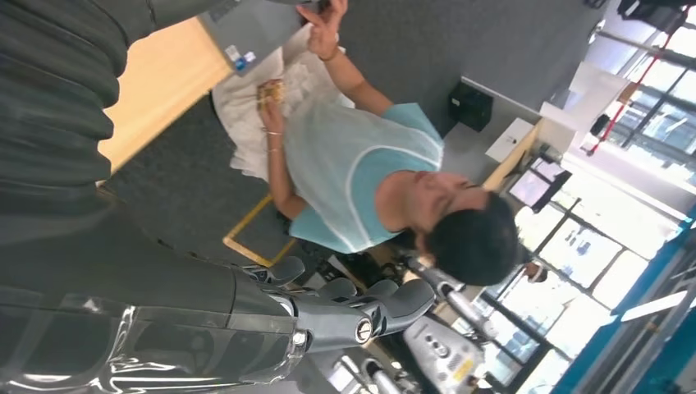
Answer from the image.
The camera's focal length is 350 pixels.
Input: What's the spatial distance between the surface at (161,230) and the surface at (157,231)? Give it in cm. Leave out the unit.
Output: 2
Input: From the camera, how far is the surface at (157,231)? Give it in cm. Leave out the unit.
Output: 169
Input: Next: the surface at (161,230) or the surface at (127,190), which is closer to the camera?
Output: surface at (127,190)
